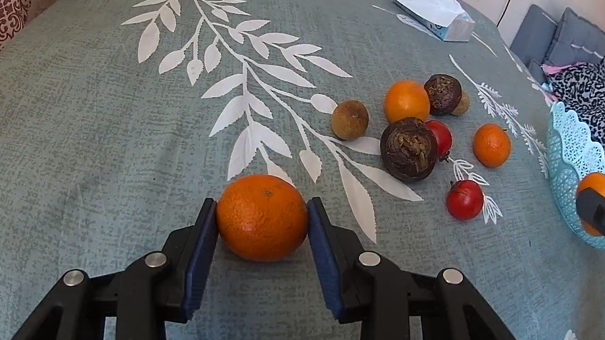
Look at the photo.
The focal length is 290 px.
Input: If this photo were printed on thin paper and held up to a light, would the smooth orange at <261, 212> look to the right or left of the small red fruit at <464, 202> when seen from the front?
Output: left
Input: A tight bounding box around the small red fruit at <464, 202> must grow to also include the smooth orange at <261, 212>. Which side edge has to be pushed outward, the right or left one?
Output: left
